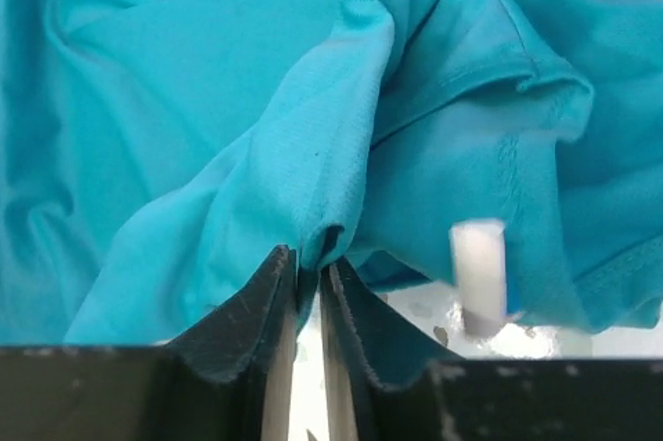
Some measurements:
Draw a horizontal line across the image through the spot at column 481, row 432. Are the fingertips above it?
Yes.
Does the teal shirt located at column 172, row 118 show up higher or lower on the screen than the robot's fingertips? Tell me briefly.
The teal shirt located at column 172, row 118 is higher in the camera image.
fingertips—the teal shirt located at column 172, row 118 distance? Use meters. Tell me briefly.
Distance from the fingertips to the teal shirt: 0.194m.
